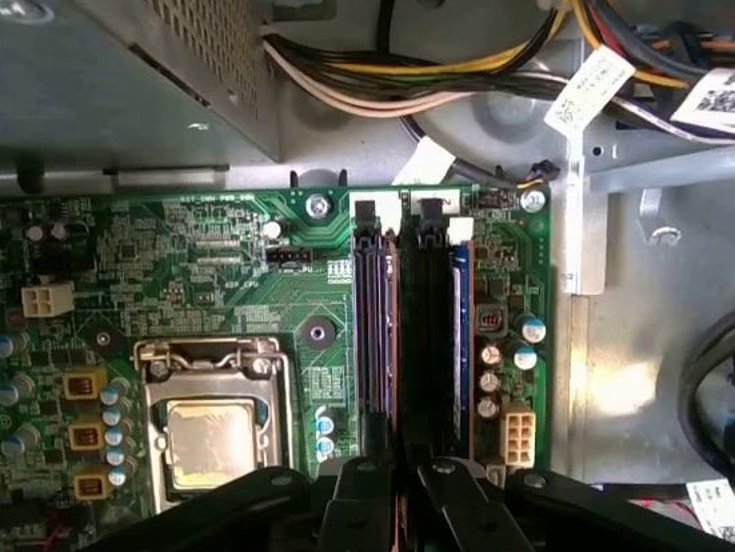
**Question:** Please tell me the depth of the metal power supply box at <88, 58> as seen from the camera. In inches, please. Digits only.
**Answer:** 2.4

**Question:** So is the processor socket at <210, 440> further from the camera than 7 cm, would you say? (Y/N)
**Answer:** Y

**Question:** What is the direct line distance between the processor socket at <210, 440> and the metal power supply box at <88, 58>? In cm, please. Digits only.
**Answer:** 14.7

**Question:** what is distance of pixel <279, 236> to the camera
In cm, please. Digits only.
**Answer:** 17.1

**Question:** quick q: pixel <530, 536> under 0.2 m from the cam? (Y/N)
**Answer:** Y

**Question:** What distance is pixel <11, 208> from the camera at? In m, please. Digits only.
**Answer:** 0.175

